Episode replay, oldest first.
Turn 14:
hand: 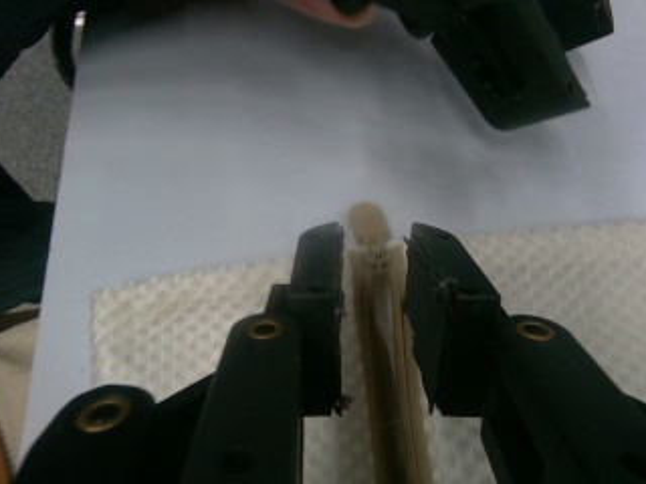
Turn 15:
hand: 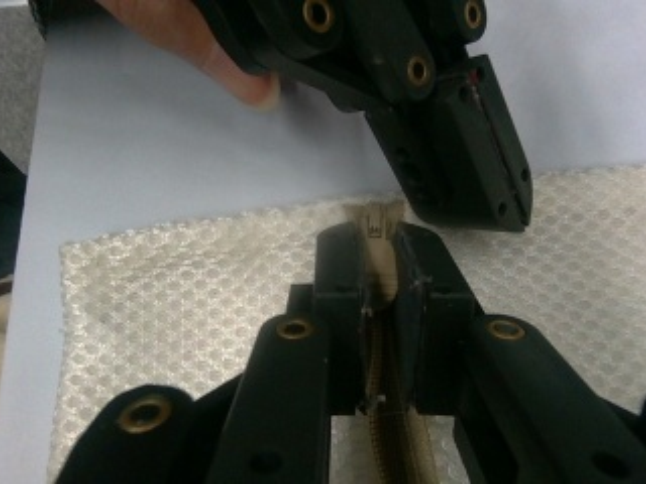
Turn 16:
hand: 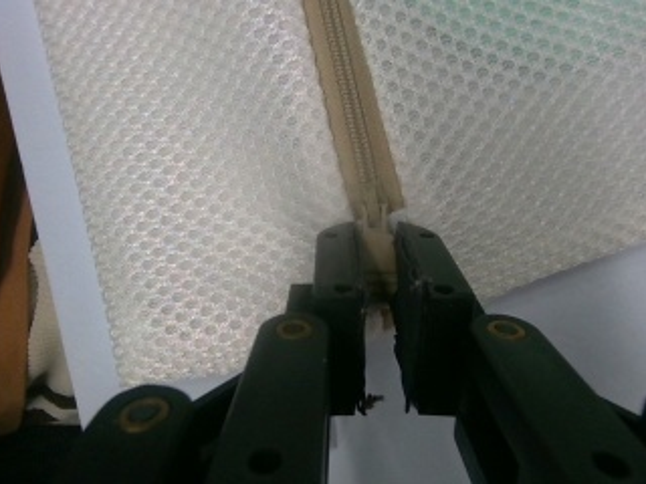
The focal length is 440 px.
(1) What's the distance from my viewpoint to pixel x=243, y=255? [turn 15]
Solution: 4.5 inches
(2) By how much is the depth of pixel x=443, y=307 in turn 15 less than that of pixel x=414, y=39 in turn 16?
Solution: 1.5 inches
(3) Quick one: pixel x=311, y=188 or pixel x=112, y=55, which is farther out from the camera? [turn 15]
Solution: pixel x=112, y=55
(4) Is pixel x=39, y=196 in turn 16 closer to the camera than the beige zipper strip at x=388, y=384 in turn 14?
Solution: no
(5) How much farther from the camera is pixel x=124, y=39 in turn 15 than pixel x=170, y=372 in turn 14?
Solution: 1.3 inches
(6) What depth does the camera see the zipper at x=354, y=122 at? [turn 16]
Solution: 4.1 inches
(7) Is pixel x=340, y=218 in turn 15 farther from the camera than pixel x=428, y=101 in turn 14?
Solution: no
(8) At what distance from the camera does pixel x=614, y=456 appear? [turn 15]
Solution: 1.8 inches
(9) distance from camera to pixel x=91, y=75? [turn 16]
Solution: 4.6 inches
